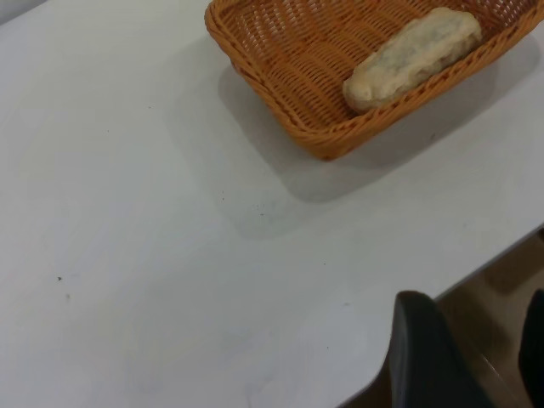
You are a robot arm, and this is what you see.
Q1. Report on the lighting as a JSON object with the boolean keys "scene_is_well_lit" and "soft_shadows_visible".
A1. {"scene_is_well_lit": true, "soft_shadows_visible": true}

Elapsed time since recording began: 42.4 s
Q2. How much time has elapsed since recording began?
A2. 42.4 s

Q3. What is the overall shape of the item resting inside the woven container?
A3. Elongated with rounded ends

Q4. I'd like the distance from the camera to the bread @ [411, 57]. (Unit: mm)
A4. Approximately 471 mm.

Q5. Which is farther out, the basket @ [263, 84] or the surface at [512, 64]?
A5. It's the surface at [512, 64].

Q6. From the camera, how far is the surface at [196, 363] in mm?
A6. Its depth is about 426 mm.

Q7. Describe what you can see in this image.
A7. A brown woven basket holding a long piece of bread sits on a white tabletop with a few small dark specks. Dark gripper fingers show at the bottom right, near the edge of the table, with a brown surface beyond it.

